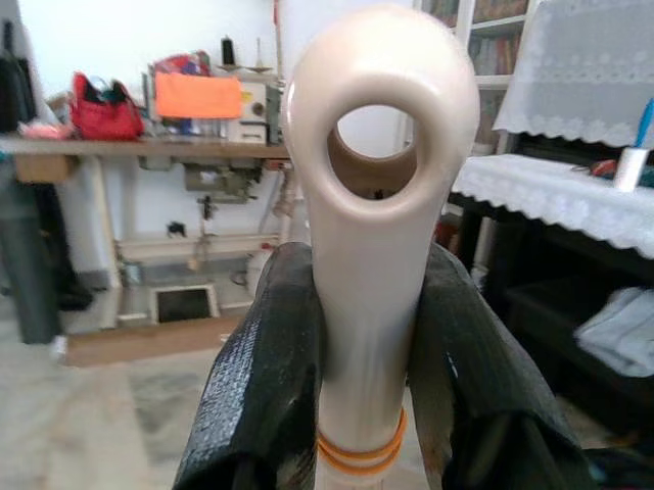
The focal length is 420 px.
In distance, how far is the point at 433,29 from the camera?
0.063 m

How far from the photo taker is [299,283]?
76 millimetres

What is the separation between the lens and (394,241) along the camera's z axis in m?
0.065

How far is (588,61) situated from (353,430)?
1.382 metres

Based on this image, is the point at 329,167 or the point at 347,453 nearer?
the point at 329,167

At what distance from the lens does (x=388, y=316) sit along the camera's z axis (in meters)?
0.074

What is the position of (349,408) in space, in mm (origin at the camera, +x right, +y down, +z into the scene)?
(4, 36, 89)

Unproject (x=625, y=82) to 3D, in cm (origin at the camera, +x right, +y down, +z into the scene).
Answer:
(75.9, -41.3, 106.6)

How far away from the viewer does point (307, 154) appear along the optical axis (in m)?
0.063

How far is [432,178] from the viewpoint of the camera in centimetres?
6.2

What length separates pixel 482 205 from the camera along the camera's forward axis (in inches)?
47.55

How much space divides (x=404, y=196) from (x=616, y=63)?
1.340 metres

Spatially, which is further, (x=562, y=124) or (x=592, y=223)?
(x=562, y=124)

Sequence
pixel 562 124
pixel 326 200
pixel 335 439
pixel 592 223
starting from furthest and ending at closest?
1. pixel 562 124
2. pixel 592 223
3. pixel 335 439
4. pixel 326 200

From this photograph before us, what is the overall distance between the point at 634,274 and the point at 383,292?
1034 millimetres

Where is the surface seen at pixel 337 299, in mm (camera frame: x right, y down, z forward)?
(1, 10, 74)

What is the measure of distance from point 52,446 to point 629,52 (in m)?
1.750

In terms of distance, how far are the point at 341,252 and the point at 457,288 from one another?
0.024 metres

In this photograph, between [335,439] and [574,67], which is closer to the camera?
[335,439]

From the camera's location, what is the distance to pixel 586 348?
0.881 metres

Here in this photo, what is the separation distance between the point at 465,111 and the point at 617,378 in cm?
102.7

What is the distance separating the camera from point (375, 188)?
72mm

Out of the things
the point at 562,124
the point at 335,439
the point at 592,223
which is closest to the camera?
the point at 335,439
